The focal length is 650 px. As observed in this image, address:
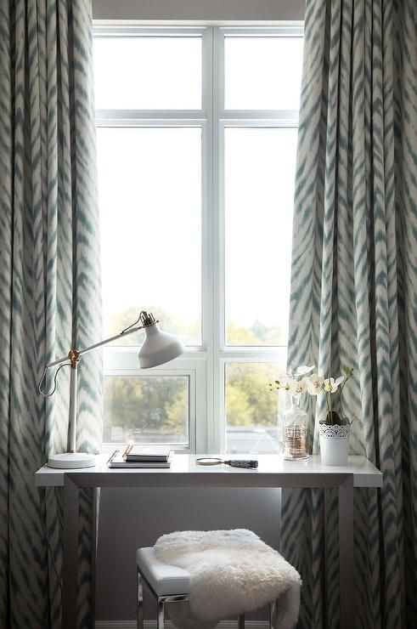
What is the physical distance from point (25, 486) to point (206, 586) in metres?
1.05

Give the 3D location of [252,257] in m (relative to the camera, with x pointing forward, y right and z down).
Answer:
(2.81, 0.19, -0.25)

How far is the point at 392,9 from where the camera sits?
2.62 m

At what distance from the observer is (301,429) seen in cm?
252

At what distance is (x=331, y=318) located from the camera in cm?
260

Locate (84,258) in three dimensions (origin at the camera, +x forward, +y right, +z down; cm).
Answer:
(259, -49, -22)

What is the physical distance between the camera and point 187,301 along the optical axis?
281cm

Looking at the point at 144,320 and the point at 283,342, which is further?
the point at 283,342

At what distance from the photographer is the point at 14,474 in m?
2.54

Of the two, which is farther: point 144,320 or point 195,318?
point 195,318

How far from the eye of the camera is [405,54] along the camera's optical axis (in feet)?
8.59

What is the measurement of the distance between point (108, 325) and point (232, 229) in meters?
0.68

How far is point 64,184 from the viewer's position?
260 centimetres

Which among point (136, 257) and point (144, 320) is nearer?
point (144, 320)

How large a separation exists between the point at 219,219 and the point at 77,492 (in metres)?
1.26

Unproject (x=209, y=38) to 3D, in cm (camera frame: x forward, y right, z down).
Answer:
(279, 0, -119)

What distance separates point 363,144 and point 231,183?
0.58m

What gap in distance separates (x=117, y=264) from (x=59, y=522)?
1077mm

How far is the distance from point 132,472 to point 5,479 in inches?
23.4

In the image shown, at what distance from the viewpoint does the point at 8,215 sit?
256 cm

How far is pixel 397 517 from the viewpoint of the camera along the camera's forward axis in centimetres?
257
